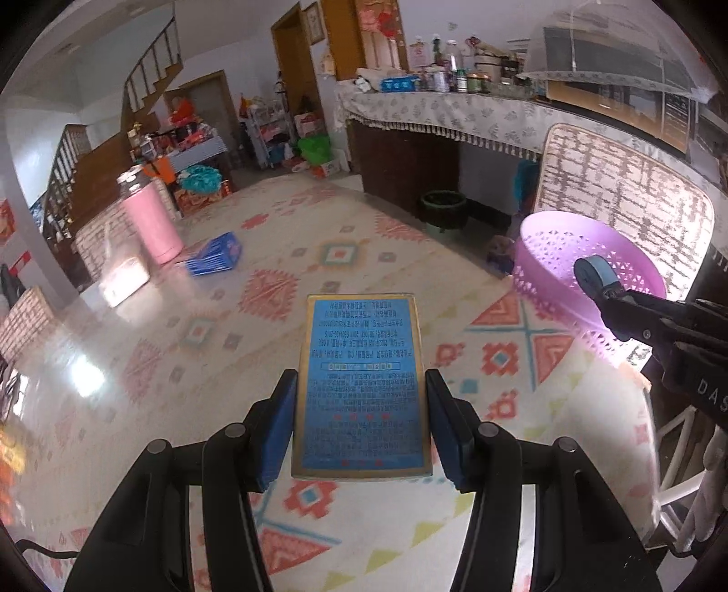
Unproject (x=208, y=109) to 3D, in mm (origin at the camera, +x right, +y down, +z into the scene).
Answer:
(-2539, -3199, 3268)

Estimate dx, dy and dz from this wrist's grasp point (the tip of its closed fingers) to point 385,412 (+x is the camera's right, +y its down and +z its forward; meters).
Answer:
(0.009, 0.007, -0.029)

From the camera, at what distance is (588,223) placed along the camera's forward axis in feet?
0.967

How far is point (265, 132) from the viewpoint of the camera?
321.0cm

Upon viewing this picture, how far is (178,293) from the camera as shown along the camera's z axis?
337 millimetres

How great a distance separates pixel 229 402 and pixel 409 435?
0.571ft

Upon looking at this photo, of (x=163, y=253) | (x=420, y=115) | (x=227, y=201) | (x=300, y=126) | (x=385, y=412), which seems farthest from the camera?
(x=300, y=126)

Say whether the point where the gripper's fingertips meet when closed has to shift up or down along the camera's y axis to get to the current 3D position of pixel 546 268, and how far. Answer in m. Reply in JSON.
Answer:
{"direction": "up", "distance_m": 0.066}

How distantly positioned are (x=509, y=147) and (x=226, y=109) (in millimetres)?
4716

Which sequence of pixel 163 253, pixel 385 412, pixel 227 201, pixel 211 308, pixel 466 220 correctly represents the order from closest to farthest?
pixel 385 412 < pixel 211 308 < pixel 163 253 < pixel 227 201 < pixel 466 220

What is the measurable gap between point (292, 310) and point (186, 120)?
131.76 inches

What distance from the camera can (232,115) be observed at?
3551 mm

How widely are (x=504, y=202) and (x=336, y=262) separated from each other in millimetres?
1608

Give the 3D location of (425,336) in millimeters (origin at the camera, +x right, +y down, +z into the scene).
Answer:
(52, 28, 226)

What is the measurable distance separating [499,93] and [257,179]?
318.9cm

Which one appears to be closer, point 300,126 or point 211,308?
point 211,308

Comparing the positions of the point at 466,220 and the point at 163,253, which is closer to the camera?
the point at 163,253

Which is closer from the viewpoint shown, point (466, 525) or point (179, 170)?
point (466, 525)

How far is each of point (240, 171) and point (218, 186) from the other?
1.795 m

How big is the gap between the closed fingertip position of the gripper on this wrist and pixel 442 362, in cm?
9.8

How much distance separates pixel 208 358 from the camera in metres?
0.244

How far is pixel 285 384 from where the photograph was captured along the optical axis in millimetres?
102

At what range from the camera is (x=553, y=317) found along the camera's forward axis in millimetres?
214

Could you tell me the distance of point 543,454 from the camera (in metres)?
0.062

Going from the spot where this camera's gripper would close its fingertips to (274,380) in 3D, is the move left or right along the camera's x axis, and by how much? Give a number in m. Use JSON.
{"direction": "left", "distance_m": 0.073}

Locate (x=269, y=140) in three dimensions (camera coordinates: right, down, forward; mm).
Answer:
(-1307, -2275, 3292)

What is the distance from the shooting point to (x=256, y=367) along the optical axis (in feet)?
0.754
